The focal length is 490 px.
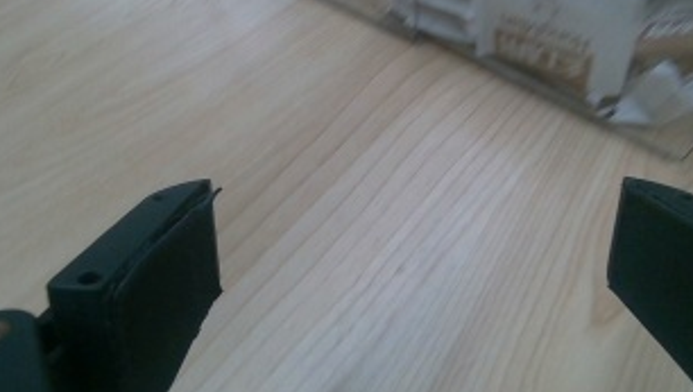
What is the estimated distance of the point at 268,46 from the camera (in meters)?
0.255

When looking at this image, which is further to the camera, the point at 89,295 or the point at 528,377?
the point at 528,377

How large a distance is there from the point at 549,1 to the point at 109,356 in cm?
18.6

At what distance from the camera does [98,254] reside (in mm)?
70

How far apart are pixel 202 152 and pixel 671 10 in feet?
0.647

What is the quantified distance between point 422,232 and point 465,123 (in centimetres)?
5.8

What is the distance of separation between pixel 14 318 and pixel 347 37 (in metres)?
0.217

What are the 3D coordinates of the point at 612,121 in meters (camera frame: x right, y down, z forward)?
(0.113, -0.032, 0.203)

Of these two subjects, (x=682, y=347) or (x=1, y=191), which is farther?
(x=1, y=191)

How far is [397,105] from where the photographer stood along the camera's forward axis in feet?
0.738

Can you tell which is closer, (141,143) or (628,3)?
(628,3)

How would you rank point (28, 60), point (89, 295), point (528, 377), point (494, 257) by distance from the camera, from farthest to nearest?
1. point (28, 60)
2. point (494, 257)
3. point (528, 377)
4. point (89, 295)

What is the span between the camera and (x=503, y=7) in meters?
0.198

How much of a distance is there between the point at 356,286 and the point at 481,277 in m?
0.045

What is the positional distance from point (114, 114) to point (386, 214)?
0.465 ft

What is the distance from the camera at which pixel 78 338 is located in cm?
6.5

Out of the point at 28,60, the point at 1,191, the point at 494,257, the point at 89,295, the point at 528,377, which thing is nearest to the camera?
the point at 89,295

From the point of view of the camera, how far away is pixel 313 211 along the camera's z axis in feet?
0.649

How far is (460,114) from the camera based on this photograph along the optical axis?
0.219 meters

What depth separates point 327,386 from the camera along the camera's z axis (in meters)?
0.162

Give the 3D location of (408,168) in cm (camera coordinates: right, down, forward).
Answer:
(2.6, -1.1, 20.5)

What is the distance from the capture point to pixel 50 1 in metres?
0.294

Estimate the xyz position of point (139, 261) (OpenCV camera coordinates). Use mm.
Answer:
(-29, 9, 70)
